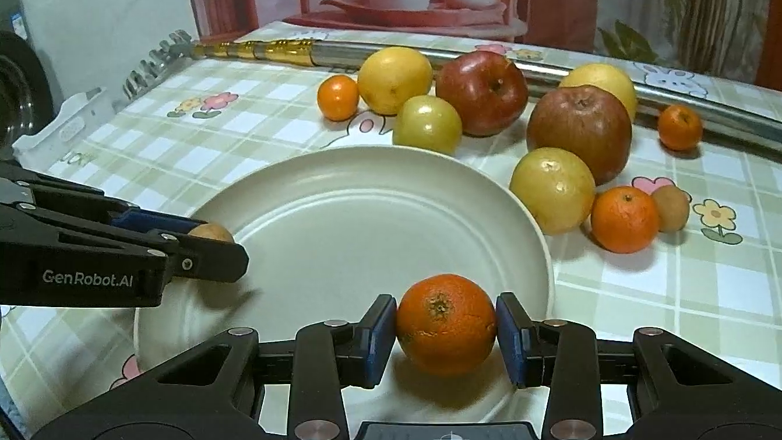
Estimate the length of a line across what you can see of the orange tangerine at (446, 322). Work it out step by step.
Physical size ≈ 3.2 cm
Edge pixels: (446, 274), (446, 376)
Apparent size = 376 − 274 = 102 px
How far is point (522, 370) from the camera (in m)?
0.09
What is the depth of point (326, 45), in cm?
43.8
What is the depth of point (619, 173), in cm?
26.2
